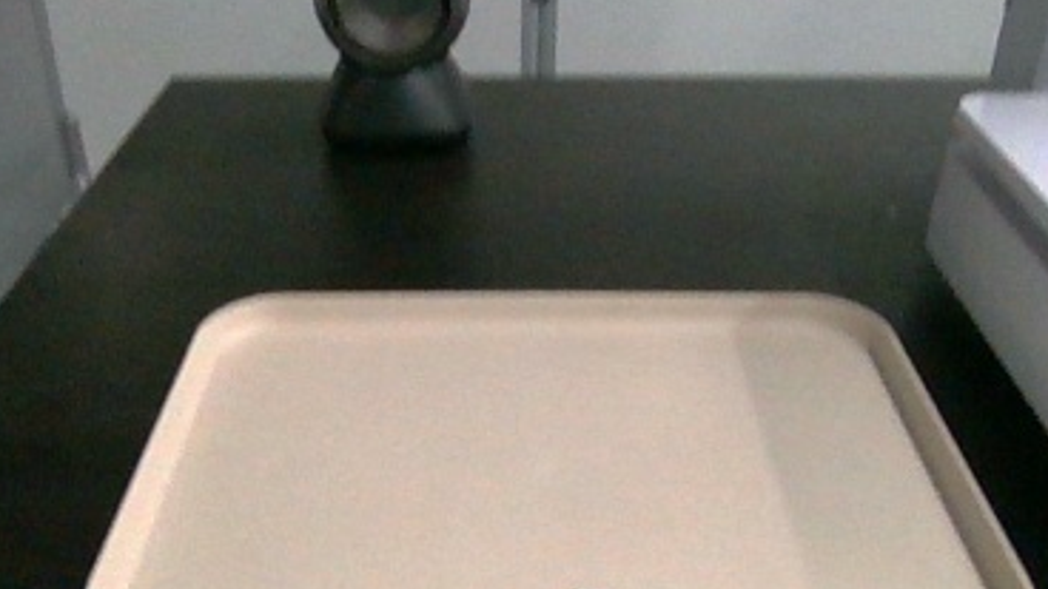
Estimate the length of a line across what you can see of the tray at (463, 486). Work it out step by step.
Actual span ≈ 30.8 cm
Edges: (132, 485), (975, 488)
Span in the image = √((975 − 132)² + (488 − 485)²) = 843 px
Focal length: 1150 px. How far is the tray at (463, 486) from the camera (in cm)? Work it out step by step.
Depth = focal length × actual span ÷ span in the image = 1150 × 30.8 ÷ 843 = 42.0 cm
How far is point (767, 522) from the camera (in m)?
0.415
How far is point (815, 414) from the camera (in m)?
0.469
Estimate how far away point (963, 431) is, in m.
0.457
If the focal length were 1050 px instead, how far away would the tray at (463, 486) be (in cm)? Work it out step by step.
Depth = focal length × actual span ÷ span in the image = 1050 × 30.8 ÷ 843 = 38.4 cm
